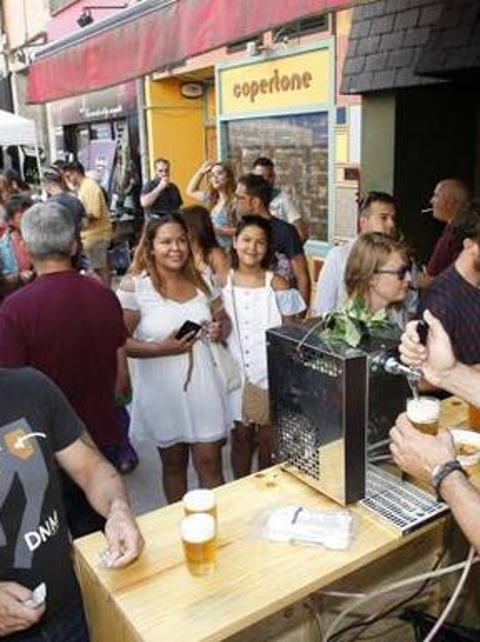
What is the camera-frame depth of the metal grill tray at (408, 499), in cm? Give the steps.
Edges: (366, 467), (445, 512)
True size parallel to the image plane ≈ 26.7 cm
Size in pixels = √((445 - 366)² + (512 - 467)²) = 91 px
Focal length ≈ 620 px
Depth = focal length × true size / size in pixels = 620 × 26.7 / 91 = 181.9 cm
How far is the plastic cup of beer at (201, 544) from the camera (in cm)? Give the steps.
Edges: (199, 512), (199, 576)
True size parallel to the image plane ≈ 15.8 cm
Size in pixels = 576 - 512 = 64 px
Depth = focal length × true size / size in pixels = 620 × 15.8 / 64 = 153.1 cm
